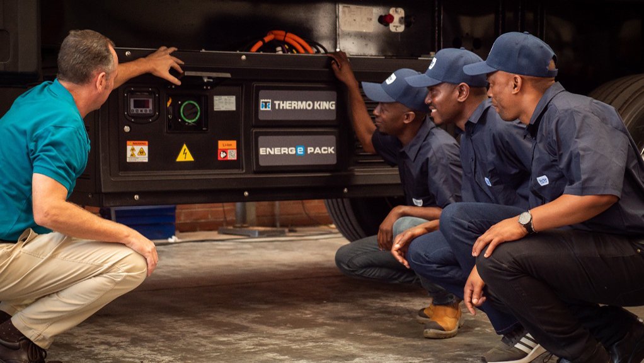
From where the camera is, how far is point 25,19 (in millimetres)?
3602

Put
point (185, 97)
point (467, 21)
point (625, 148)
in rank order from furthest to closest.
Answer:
point (467, 21) → point (185, 97) → point (625, 148)

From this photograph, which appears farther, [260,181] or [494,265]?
[260,181]

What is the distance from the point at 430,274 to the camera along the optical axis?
364 centimetres

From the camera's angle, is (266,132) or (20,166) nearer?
(20,166)

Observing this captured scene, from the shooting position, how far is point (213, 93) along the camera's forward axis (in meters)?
4.13

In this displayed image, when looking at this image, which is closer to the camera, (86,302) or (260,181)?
(86,302)

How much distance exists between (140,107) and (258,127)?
1.83 feet

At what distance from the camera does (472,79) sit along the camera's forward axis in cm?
378

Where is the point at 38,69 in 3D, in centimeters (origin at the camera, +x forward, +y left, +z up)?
(363, 114, 45)

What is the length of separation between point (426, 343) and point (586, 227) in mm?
1063

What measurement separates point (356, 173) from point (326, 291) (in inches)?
34.8

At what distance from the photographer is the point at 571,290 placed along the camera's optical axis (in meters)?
2.90

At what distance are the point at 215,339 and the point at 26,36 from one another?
145cm

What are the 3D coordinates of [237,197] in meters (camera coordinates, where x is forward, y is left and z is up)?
(4.19, 0.39, -0.08)

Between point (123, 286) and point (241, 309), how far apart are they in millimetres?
1450

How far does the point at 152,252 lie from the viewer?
10.4 feet

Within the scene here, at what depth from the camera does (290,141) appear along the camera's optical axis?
4262 millimetres

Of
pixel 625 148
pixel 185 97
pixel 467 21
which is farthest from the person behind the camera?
pixel 467 21

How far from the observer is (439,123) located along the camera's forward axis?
3928mm

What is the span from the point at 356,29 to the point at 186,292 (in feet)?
5.67

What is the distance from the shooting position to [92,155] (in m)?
3.93

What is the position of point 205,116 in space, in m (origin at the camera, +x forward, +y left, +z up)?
(4.11, 0.53, 0.30)
